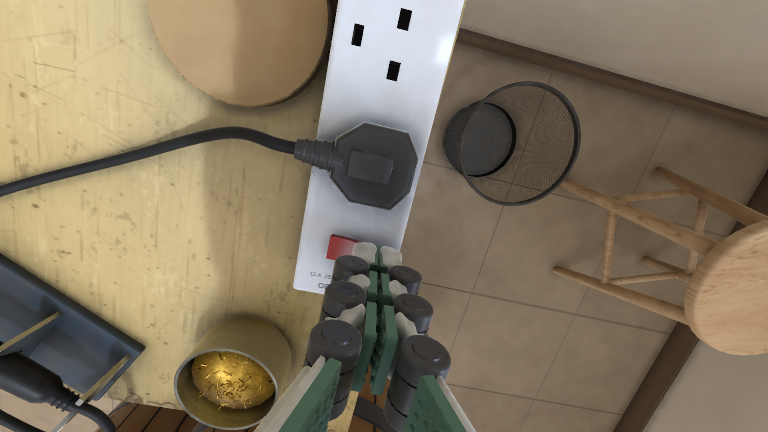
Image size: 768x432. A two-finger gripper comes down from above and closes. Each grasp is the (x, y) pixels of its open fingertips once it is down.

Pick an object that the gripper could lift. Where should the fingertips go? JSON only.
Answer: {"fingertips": [[342, 226], [360, 80]]}

